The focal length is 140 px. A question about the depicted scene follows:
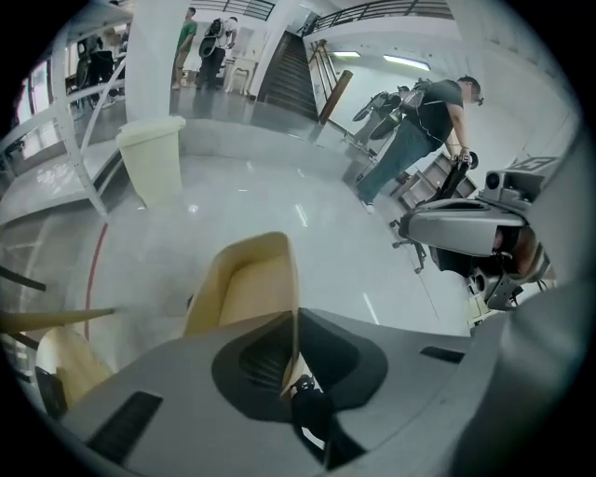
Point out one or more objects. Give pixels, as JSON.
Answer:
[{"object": "container", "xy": [247, 283]}, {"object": "cream trash bin", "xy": [152, 157]}]

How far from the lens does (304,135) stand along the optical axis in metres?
1.263

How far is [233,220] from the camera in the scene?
72.5 centimetres

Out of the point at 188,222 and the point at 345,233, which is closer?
the point at 188,222

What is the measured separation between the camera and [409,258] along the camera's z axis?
4.537 feet

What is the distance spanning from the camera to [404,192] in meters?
2.446

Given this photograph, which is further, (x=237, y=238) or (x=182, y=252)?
(x=237, y=238)

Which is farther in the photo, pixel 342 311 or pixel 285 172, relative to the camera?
pixel 285 172

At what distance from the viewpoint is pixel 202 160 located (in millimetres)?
886

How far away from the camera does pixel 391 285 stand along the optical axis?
975mm

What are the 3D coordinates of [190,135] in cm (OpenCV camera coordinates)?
(-81.0, -76.1, 74.9)

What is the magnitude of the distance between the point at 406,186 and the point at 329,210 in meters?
2.359

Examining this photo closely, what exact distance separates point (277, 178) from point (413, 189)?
276.7 cm

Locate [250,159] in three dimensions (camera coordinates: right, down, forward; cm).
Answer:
(-44.0, -69.8, 112.6)

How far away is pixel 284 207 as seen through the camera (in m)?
0.953

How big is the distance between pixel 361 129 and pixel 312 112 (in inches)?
45.89

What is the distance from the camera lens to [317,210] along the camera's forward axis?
1.090 m

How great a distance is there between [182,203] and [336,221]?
3.522 ft
